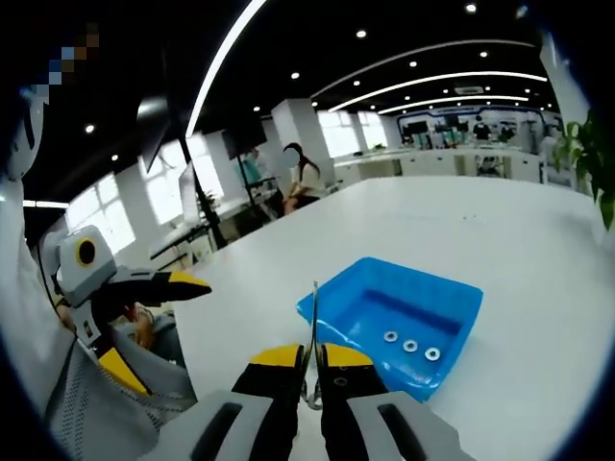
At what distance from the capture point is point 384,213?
550 mm

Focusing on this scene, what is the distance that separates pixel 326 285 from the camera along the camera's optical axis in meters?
0.237

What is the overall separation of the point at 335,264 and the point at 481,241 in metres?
0.297

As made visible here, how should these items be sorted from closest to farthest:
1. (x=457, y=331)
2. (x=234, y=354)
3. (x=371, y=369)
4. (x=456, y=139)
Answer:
(x=371, y=369), (x=457, y=331), (x=234, y=354), (x=456, y=139)

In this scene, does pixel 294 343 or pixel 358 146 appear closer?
pixel 294 343

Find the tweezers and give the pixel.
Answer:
(313, 323)

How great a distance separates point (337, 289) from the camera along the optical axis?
24.7 centimetres

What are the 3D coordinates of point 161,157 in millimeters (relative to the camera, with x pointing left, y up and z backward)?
(2998, 1824, -3012)

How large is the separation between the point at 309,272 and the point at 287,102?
13.939ft

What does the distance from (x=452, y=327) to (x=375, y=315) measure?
0.098 m

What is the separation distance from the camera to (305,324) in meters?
0.260

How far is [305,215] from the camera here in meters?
0.774

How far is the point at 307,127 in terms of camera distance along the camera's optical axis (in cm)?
372.2

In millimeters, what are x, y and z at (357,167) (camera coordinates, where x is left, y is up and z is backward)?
(-753, 1237, -2940)

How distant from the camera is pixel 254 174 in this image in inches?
68.69

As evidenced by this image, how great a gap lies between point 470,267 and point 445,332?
0.139m

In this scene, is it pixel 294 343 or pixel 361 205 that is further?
pixel 361 205

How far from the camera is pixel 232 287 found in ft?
1.346
